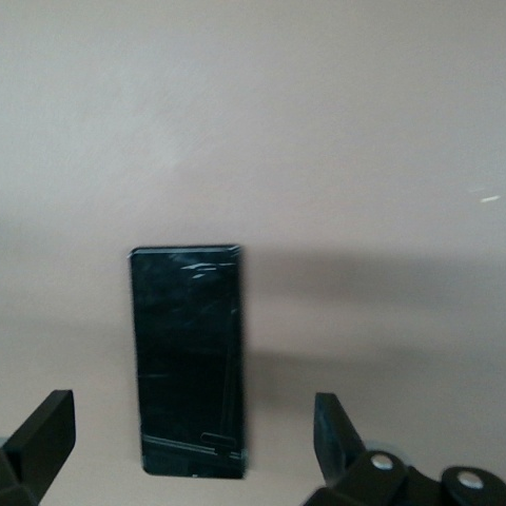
(1) What's the minimum gripper opening that fits around the black phone? Don't use digits.
Solution: seven centimetres
(2) how big is the black phone lengthwise
Don't use digits.
Solution: sixteen centimetres
